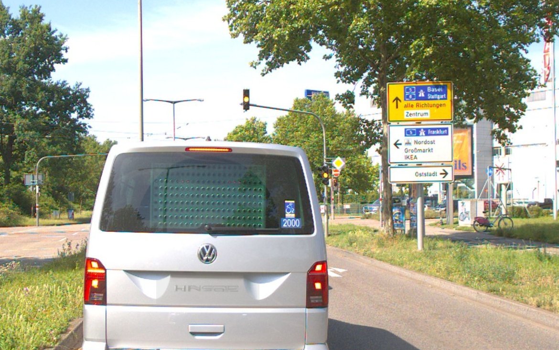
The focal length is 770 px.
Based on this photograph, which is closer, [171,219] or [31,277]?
[171,219]

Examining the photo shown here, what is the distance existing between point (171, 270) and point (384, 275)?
12822mm

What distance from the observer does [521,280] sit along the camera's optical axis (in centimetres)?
1463

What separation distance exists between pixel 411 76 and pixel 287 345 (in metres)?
24.7

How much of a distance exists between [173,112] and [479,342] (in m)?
60.0

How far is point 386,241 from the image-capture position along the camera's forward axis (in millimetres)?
26919

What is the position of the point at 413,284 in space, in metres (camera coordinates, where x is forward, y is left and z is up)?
(15.65, -2.67, -2.09)

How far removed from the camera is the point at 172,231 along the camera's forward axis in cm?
529

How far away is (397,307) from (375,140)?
16147mm

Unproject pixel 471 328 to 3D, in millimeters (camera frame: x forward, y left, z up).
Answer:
(9974, -2437, -1865)

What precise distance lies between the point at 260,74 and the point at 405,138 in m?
5.36

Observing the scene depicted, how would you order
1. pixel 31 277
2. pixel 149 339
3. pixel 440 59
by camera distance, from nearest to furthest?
1. pixel 149 339
2. pixel 31 277
3. pixel 440 59

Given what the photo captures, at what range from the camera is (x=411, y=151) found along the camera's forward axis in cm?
2384

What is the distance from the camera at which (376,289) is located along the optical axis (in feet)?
47.2

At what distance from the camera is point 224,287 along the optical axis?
533 cm

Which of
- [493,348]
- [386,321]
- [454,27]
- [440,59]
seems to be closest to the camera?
[493,348]

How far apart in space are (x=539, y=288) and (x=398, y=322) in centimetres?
369

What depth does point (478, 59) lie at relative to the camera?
80.9 ft

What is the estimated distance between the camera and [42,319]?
824 cm

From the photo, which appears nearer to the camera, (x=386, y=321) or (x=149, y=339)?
(x=149, y=339)

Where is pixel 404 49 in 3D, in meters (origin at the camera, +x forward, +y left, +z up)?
(25.25, -3.99, 3.82)

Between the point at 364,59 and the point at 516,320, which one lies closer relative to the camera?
the point at 516,320

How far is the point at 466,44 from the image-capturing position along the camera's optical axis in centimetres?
2672
